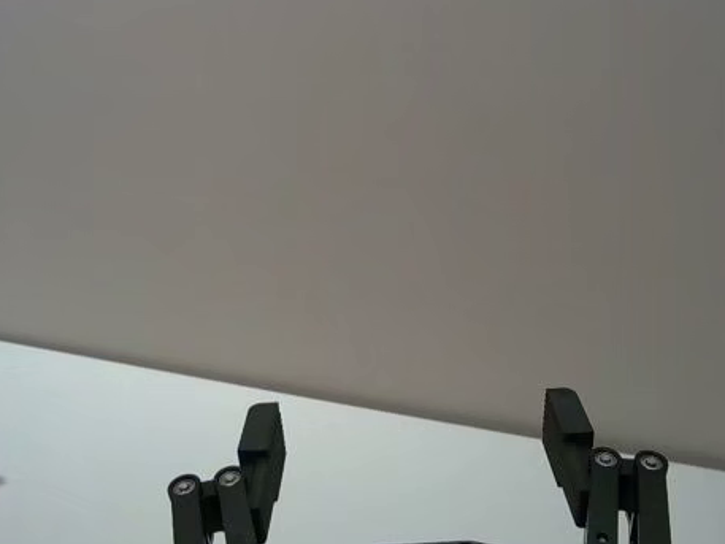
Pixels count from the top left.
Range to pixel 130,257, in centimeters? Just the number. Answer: 49
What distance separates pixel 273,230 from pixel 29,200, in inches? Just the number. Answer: 8
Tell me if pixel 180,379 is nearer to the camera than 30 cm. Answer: nope
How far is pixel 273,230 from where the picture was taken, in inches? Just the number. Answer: 17
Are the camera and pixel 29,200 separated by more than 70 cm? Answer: nope
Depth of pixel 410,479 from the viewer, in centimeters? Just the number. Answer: 40
